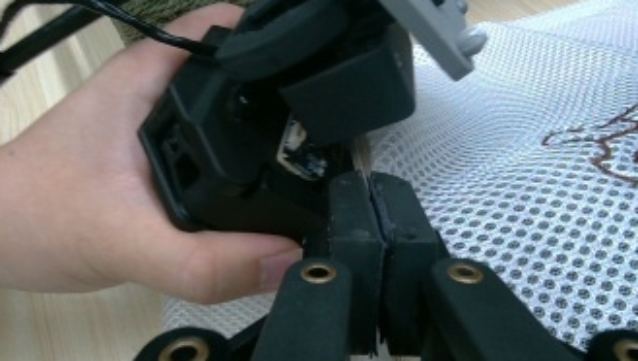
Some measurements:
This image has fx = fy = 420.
[request] Let me check the distance from the spot at (253, 164) to the spot at (152, 243). Measure in centimeters. Just the number.
[reply] 2.8
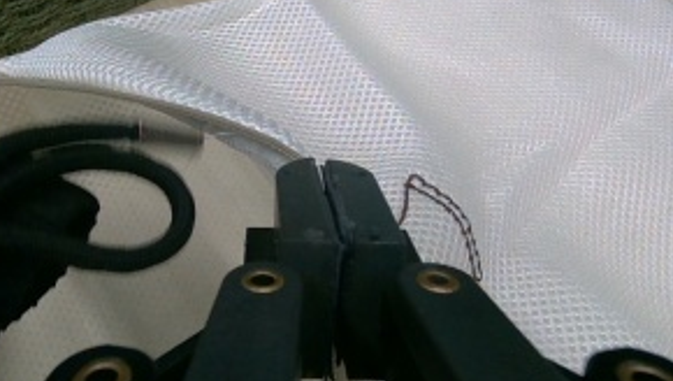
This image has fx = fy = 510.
[request] Let me check the distance from the spot at (437, 266) to the spot at (602, 196). Measure in centimeters. Just the number.
[reply] 23.1
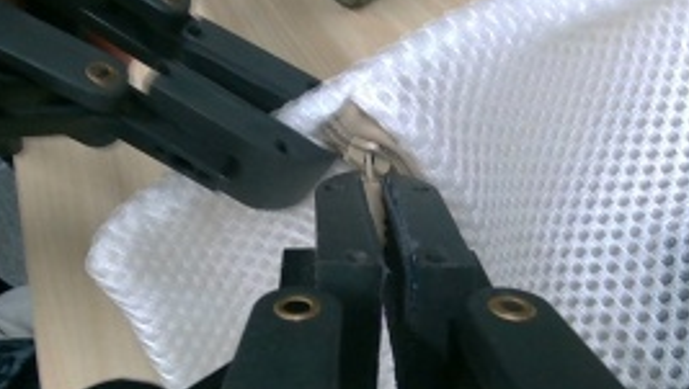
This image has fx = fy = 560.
[request] Let me check the distance from the spot at (264, 9) to the spot at (50, 109). Measure in centimeters. Just the number.
[reply] 17.5
